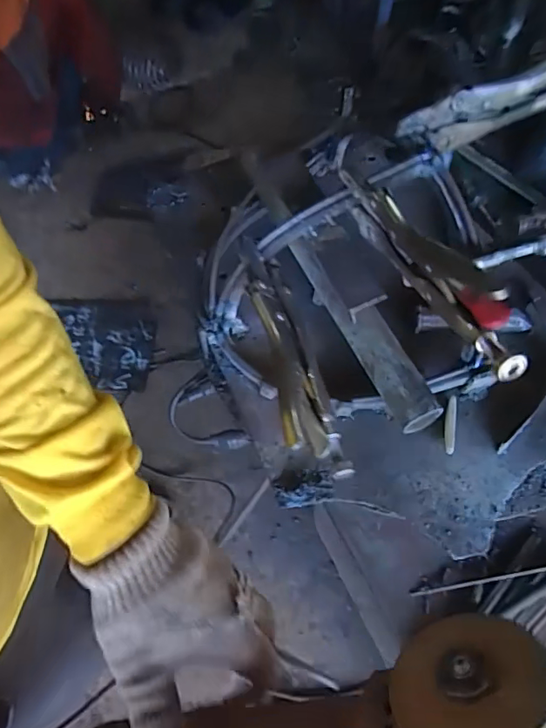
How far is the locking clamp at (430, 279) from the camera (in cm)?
29.8
